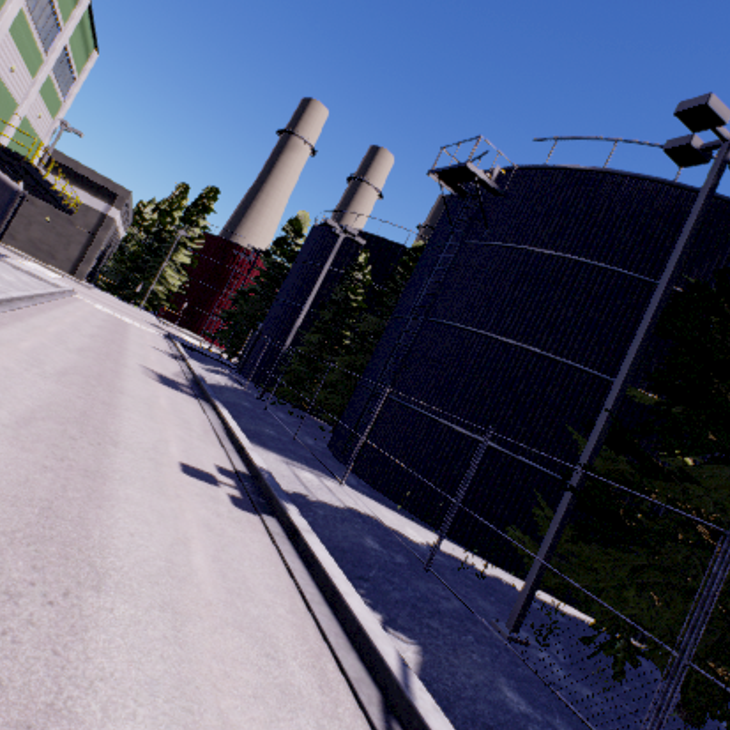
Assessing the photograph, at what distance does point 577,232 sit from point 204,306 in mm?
57210

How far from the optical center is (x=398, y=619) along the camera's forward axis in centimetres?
904

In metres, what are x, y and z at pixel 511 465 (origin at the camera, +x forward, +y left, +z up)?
(16.35, -4.23, -2.85)

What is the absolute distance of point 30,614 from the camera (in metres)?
4.61

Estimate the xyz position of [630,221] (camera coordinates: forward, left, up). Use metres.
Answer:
(16.62, -7.92, 4.30)

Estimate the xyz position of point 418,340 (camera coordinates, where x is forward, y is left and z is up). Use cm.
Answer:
(2011, -191, 93)

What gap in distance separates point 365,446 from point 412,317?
193 inches

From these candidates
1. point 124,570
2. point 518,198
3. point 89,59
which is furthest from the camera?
point 89,59

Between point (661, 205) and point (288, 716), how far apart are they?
16.7 m

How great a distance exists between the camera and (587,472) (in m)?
9.14

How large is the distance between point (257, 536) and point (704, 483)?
8111mm

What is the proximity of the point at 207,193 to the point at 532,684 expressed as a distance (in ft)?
220

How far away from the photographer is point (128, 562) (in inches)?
244

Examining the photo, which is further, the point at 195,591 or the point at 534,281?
the point at 534,281

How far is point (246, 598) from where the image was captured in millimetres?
6753

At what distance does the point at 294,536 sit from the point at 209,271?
2508 inches

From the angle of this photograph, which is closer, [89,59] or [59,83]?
[59,83]

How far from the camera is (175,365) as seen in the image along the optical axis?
27.4 m

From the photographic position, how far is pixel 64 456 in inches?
328

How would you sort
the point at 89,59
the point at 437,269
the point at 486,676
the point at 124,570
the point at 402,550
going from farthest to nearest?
the point at 89,59 → the point at 437,269 → the point at 402,550 → the point at 486,676 → the point at 124,570

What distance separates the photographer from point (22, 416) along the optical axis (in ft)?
30.0

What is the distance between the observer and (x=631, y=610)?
30.0ft

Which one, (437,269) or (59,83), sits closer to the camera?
(437,269)
